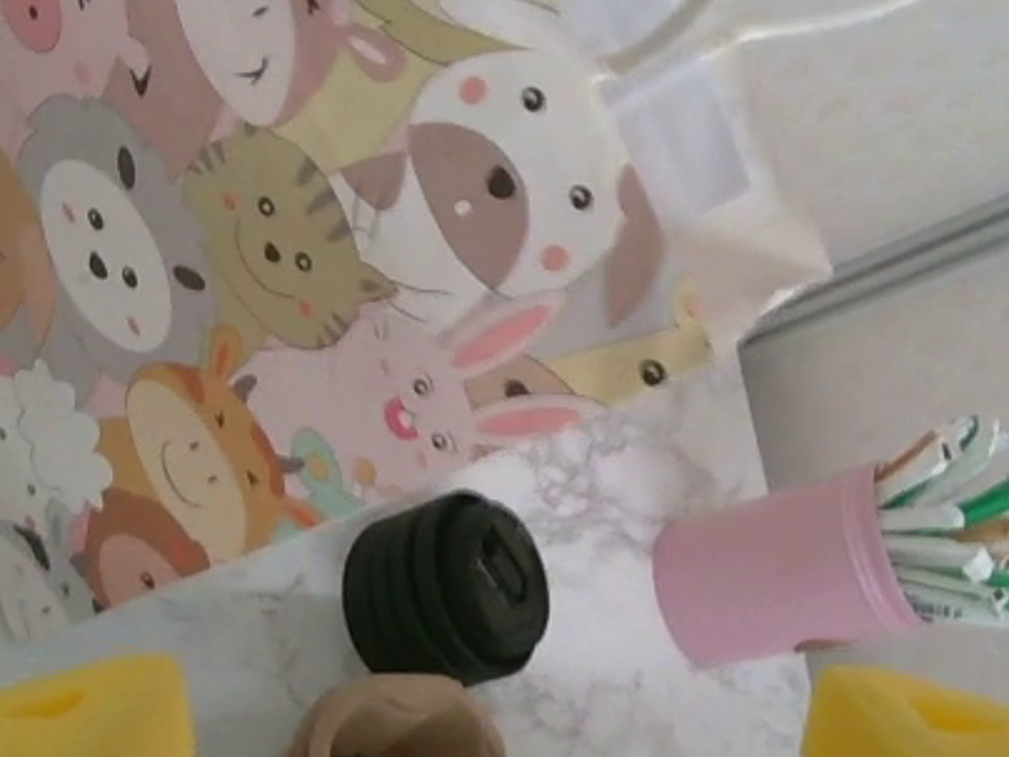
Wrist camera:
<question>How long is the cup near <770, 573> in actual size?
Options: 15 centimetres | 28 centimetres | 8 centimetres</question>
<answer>15 centimetres</answer>
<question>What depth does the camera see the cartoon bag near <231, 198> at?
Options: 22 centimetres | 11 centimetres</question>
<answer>22 centimetres</answer>
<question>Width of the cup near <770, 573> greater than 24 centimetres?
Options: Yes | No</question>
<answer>No</answer>
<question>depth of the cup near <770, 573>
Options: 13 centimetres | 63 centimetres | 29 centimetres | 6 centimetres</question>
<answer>63 centimetres</answer>
